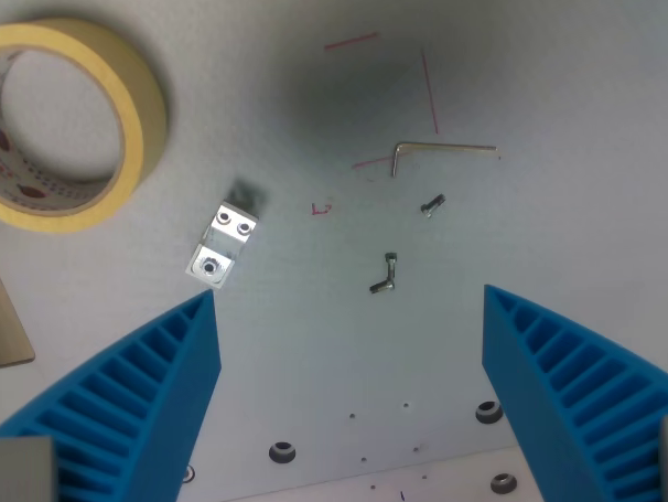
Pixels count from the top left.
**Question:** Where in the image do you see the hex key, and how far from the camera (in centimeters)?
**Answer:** (437, 146), 36.9 cm

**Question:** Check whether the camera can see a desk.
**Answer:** yes

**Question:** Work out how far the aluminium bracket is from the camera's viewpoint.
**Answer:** 36.2 cm

